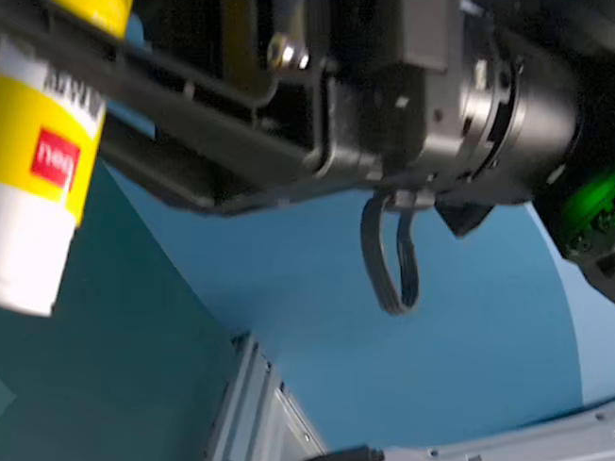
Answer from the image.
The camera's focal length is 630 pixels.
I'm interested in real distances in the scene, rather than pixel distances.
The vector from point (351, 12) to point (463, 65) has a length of 46 millimetres.
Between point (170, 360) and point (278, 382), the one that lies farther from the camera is point (278, 382).
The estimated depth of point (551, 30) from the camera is 226 millimetres.
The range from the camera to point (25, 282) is 129 millimetres.
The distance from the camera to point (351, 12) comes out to 159 millimetres.
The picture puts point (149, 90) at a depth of 138 millimetres.
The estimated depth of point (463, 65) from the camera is 191 millimetres.
